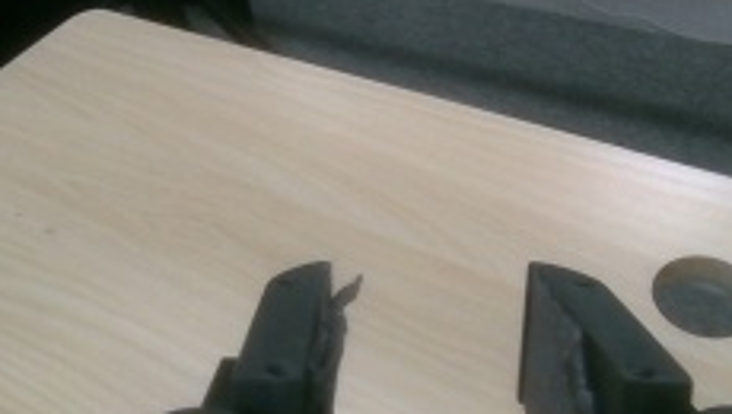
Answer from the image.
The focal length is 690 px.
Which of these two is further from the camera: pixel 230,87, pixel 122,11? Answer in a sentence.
Pixel 122,11 sits farther back.
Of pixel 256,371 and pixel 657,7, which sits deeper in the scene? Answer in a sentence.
Pixel 657,7 is farther.
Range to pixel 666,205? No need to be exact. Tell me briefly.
Maybe 38 centimeters.
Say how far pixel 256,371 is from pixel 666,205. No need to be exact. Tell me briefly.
About 35 centimeters apart.
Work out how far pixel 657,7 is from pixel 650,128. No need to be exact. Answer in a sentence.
They're about 38 centimeters apart.
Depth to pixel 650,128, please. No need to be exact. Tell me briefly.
Roughly 132 centimeters from the viewpoint.
